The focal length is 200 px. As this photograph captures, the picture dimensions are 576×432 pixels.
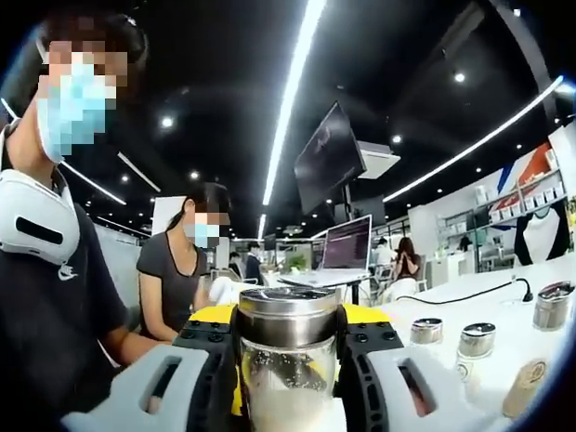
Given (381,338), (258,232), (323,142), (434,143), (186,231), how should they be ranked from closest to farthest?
(381,338) < (186,231) < (323,142) < (434,143) < (258,232)

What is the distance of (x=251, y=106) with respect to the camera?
248.6 centimetres

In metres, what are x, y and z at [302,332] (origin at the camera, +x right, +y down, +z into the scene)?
(0.006, 0.050, 0.074)

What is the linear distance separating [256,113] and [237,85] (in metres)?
0.60

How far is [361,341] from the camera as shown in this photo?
6.1 centimetres

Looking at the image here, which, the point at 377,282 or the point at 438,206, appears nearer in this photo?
the point at 377,282

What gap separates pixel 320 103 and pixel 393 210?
168.83 inches

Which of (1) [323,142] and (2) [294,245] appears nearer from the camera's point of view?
(1) [323,142]

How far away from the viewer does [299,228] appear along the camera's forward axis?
20.799 feet

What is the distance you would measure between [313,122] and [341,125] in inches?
93.88

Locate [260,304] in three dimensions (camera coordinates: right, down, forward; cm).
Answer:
(-1.2, 3.9, 7.9)

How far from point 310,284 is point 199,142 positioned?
342.3 centimetres

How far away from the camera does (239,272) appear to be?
145.55 inches

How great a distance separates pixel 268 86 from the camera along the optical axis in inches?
85.02

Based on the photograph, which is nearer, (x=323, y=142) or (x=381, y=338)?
(x=381, y=338)

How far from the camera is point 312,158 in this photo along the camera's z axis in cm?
101.4

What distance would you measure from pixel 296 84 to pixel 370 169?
7.276 feet

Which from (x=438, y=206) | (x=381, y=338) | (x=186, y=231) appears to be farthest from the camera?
(x=438, y=206)

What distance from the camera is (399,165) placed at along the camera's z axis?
12.292 ft

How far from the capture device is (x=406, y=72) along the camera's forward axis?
1677mm

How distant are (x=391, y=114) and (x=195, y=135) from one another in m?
3.26

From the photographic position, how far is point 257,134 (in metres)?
3.07

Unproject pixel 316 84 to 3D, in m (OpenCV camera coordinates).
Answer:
(0.367, -1.718, 2.124)
